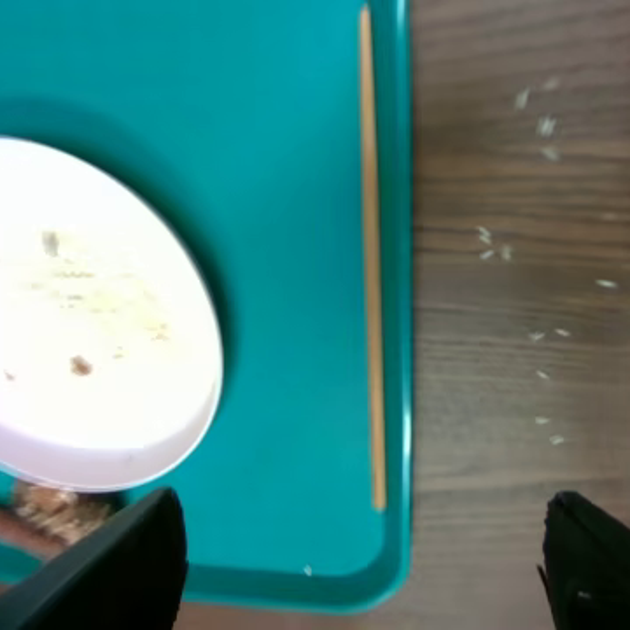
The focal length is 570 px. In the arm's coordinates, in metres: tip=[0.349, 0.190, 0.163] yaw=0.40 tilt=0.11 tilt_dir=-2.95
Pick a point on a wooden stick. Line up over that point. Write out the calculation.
Wooden stick: pixel (370, 154)
Going straight down, the gripper lands at: (405, 243)
Gap right in the image ≈ -0.016 m
Gap up in the image ≈ 0.036 m
Image right, in the arm's axes = (cos(yaw), sin(yaw)) = (cos(0.40), sin(0.40)) = (0.921, 0.389)
Image up, in the arm's axes = (-sin(yaw), cos(yaw)) = (-0.389, 0.921)
Move = gap right * image right + gap up * image up = -0.016 * (0.921, 0.389) + 0.036 * (-0.389, 0.921) = (-0.029, 0.027) m
Goal = tip + move = (0.349, 0.190) + (-0.029, 0.027) = (0.320, 0.217) m
Length of the move = sqrt((-0.029)^2 + 0.027^2) = 0.040 m
Lined up before the move (within 0.02 m)? 0.040 >= 0.02, so no
